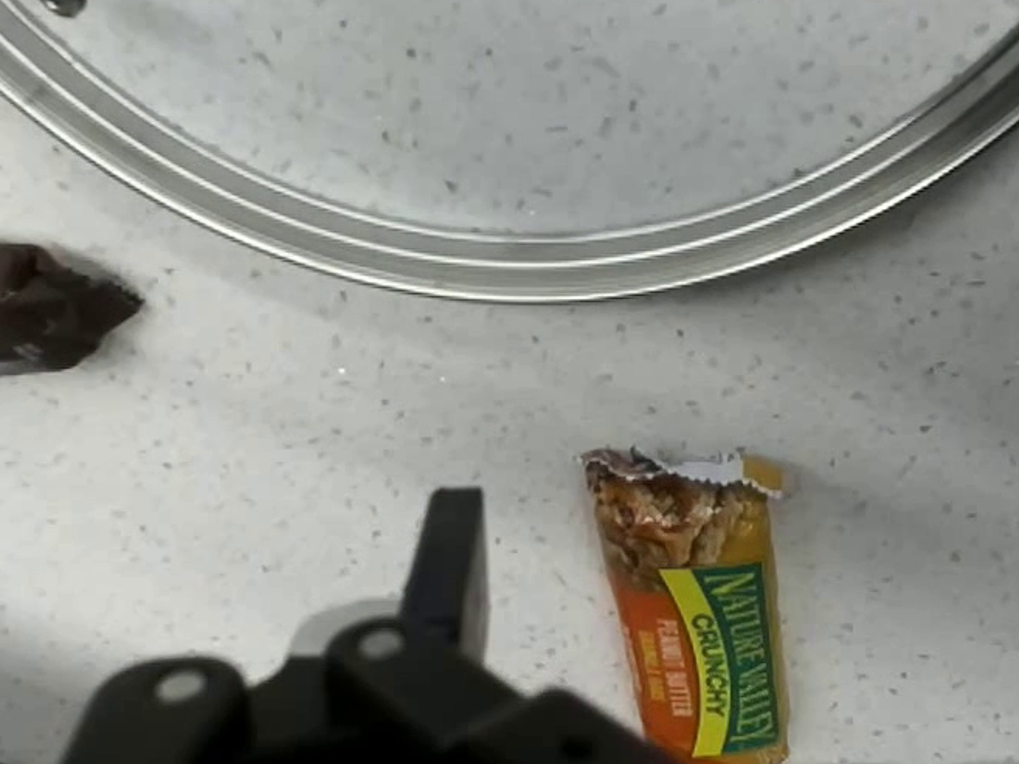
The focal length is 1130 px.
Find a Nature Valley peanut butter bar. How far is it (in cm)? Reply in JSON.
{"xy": [681, 510], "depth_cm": 27.2}
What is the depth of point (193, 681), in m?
0.108
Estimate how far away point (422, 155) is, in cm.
24.7
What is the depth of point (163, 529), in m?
0.322
